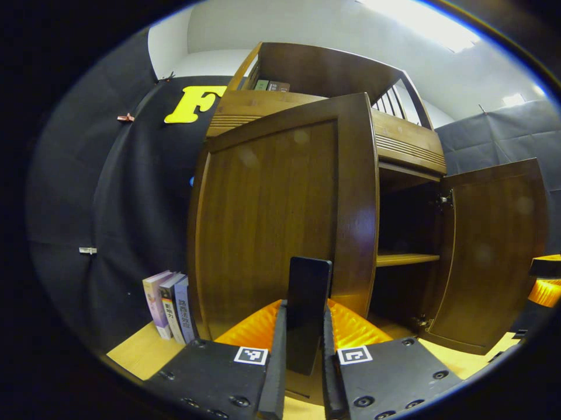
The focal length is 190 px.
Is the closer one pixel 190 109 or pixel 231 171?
pixel 231 171

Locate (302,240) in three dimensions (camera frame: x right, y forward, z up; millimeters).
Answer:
(19, 165, -31)

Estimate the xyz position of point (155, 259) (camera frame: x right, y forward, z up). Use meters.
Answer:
(-0.554, 0.657, -0.236)

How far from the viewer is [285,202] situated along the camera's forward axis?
184mm

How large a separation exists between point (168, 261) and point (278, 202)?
73.1 cm

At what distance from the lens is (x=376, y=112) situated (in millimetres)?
343

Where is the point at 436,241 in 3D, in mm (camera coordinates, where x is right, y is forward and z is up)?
(383, 337, -90)

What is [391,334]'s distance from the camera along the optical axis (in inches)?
13.51

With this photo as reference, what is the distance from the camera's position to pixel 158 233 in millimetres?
672

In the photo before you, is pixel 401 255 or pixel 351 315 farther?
pixel 401 255

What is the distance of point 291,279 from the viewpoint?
121mm

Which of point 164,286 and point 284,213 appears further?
point 164,286

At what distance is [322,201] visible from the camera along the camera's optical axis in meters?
0.161

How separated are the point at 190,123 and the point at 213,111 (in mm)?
128

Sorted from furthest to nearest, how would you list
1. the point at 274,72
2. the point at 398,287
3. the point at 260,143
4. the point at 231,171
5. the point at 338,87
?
the point at 338,87, the point at 274,72, the point at 398,287, the point at 231,171, the point at 260,143

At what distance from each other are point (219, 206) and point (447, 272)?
49.1 cm

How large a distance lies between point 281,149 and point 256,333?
7.60 inches

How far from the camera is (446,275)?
278mm

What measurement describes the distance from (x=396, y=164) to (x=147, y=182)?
90.2 cm

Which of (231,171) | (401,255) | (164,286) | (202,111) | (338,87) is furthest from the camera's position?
(202,111)

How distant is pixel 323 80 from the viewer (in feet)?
2.077

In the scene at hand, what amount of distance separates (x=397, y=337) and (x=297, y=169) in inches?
21.64

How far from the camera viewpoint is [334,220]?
6.01 inches
